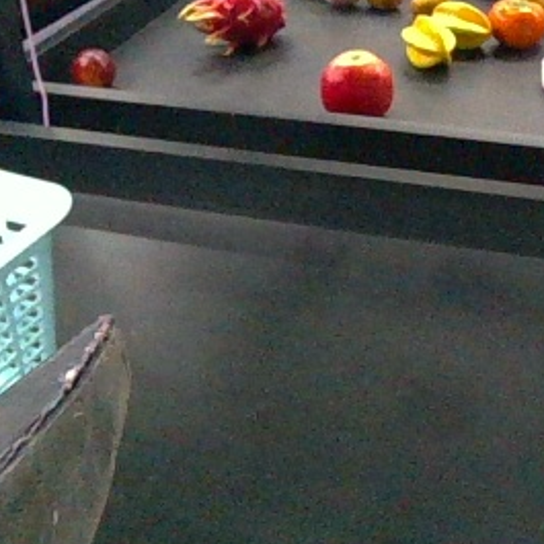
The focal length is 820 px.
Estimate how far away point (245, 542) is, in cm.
53.9
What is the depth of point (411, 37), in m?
1.17
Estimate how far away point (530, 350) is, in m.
0.69
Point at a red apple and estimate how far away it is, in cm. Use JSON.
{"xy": [356, 81], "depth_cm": 101.1}
